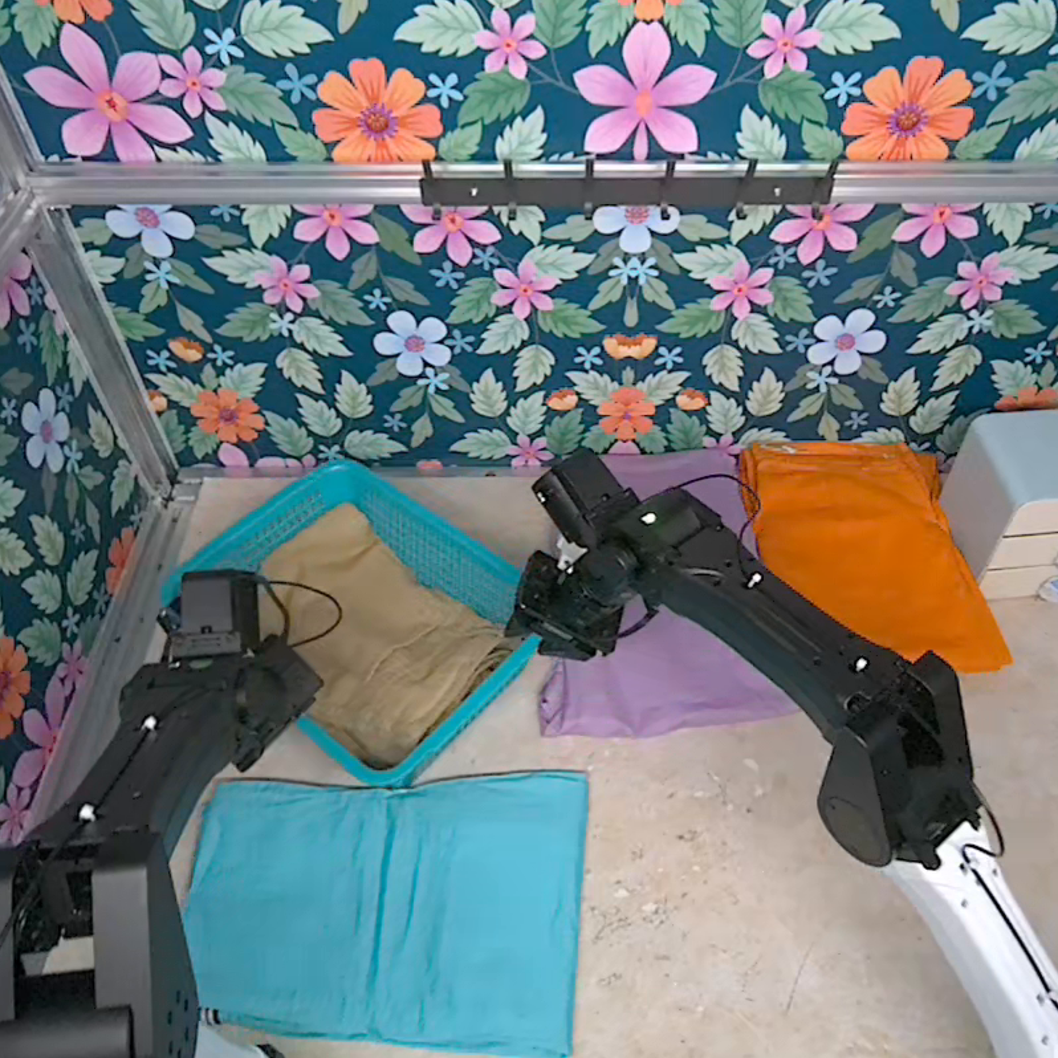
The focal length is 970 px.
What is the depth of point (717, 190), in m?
0.943
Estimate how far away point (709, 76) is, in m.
0.888
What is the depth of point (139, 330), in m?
1.107
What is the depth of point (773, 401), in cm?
118.7
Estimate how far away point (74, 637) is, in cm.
109.0
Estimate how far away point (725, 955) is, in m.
0.859
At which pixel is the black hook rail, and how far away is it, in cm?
(589, 191), 94.0 cm
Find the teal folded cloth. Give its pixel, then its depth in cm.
(444, 912), 86.2 cm
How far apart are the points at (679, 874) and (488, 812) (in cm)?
18.8
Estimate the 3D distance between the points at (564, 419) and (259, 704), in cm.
63.5
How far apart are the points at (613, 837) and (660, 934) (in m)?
0.099
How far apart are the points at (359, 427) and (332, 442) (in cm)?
4.7
